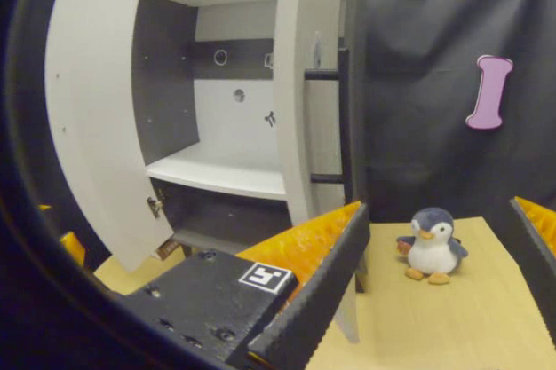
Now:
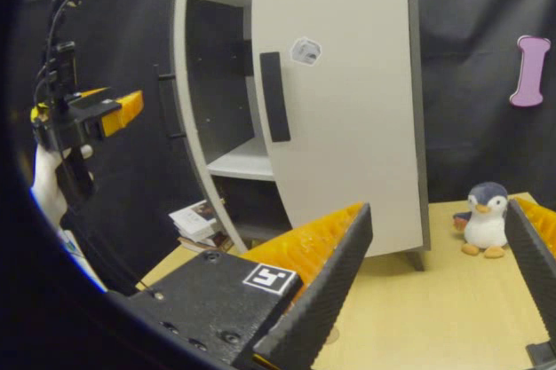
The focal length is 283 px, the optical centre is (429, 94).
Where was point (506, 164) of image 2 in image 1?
[460, 186]
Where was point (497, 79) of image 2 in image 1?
[454, 99]
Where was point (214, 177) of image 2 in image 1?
[153, 180]
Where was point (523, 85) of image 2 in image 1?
[481, 107]
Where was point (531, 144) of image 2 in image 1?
[486, 167]
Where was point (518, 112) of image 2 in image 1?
[474, 134]
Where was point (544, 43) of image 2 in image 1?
[506, 64]
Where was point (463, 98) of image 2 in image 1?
[415, 116]
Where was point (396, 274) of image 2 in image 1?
hidden
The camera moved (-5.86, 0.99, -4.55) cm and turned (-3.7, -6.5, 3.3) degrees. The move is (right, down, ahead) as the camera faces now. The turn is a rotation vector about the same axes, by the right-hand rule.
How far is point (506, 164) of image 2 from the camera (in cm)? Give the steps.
Same point in image 1: (460, 186)
Lens distortion: too large to triangulate
Depth by eye: about 110.9 cm
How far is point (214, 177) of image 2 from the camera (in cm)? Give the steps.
Same point in image 1: (153, 180)
Lens distortion: too large to triangulate
Depth by eye: about 50.8 cm
